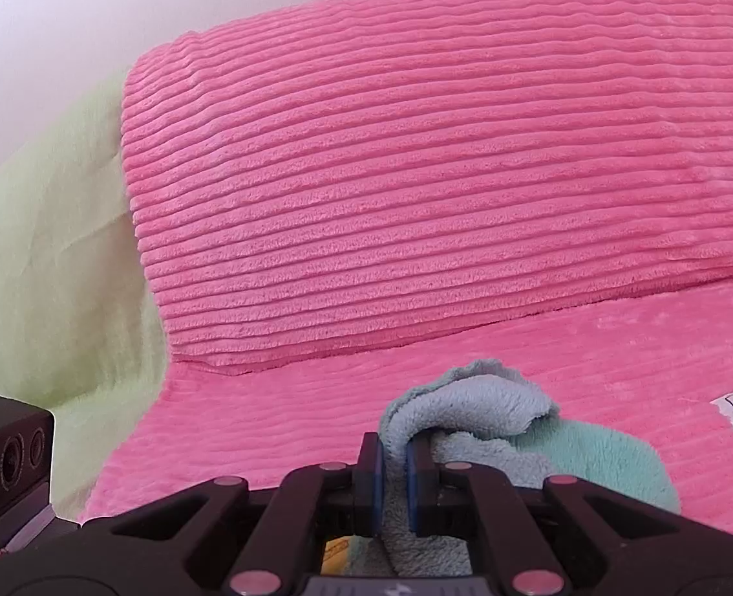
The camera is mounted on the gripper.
the spot at pixel (583, 535) depth (from camera): 70 millimetres
3D dist the spot at pixel (439, 484) to the spot at pixel (180, 511): 53 millimetres
distance from camera to the spot at pixel (680, 550): 58 millimetres
